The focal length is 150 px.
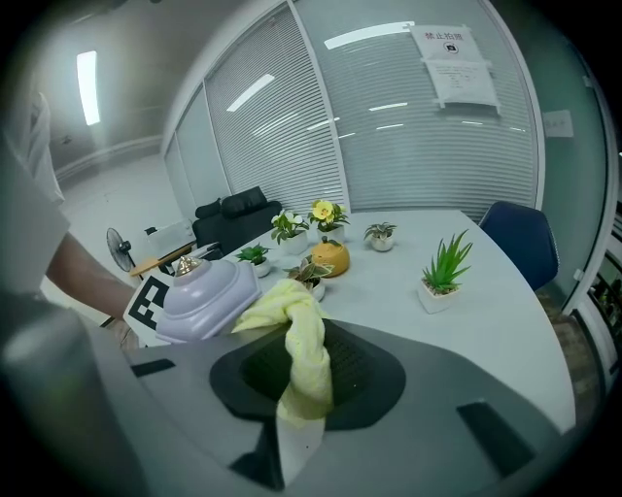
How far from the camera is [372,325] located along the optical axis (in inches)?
8.08

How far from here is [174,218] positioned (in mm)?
2353

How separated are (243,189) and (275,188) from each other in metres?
0.402

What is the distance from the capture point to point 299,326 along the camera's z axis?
3.55 inches

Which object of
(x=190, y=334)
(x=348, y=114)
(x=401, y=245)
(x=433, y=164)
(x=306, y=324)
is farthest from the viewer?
(x=348, y=114)

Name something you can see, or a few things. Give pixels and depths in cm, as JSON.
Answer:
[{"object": "yellow cloth", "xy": [303, 354], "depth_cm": 8.0}]

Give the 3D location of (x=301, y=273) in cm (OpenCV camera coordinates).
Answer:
(-1.3, 4.6, 25.7)

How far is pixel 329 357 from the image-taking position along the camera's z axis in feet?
0.284

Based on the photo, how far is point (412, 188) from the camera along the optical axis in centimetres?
61.5

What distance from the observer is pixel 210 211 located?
4.454 feet

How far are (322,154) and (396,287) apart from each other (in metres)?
0.797

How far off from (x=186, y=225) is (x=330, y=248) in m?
1.645

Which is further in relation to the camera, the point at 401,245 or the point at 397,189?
the point at 397,189

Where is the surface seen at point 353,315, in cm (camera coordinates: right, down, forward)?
(7.6, 11.9, 23.2)

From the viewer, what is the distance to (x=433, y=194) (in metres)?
0.570

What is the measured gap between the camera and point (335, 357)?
0.081 m

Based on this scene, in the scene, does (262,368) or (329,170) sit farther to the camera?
(329,170)

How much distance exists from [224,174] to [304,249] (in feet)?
4.360
